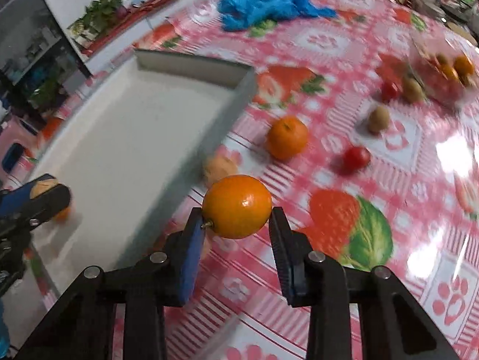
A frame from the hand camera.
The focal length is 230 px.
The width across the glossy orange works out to 3.5 centimetres.
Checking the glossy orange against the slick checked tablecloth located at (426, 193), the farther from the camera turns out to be the slick checked tablecloth.
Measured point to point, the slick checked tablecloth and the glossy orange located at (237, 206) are 17.8 centimetres apart.
